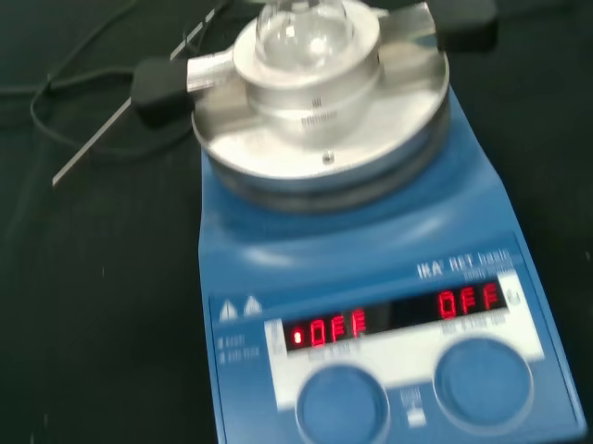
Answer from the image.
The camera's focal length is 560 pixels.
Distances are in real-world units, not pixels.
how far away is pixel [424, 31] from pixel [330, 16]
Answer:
approximately 0.048 m
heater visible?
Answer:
yes
